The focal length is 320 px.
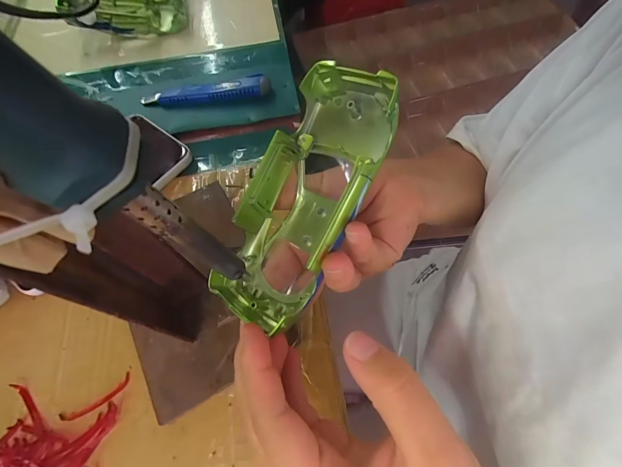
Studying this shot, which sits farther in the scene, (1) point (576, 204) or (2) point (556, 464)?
(1) point (576, 204)

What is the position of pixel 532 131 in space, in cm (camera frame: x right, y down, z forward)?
(16.3, -7.5, 23.6)

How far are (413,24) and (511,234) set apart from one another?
2.722 feet

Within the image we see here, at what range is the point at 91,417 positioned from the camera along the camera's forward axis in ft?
0.671

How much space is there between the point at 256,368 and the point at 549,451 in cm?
14.8

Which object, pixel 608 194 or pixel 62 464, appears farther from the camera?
pixel 62 464

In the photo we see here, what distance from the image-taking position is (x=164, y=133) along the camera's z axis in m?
0.295

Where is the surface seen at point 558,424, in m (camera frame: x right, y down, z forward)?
(0.119, 0.092, 0.154)

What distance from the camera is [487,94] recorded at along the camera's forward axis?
665 millimetres

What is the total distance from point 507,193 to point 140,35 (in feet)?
1.349

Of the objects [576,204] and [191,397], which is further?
[191,397]

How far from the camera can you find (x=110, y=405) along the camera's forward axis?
0.683 ft

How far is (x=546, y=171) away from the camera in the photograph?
7.73 inches

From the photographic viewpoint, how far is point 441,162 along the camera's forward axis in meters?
0.268

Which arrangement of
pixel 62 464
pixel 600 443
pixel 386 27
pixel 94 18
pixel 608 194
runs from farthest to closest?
pixel 386 27 → pixel 94 18 → pixel 62 464 → pixel 608 194 → pixel 600 443

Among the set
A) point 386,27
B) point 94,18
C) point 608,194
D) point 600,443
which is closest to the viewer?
point 600,443

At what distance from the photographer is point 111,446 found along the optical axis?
7.84 inches

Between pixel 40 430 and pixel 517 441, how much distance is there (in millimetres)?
281

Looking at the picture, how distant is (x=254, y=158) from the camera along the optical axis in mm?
297

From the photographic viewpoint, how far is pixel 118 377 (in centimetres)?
21.5

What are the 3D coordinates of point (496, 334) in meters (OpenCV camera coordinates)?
(0.111, 0.060, 0.192)

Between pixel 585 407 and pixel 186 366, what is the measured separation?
8.52 inches
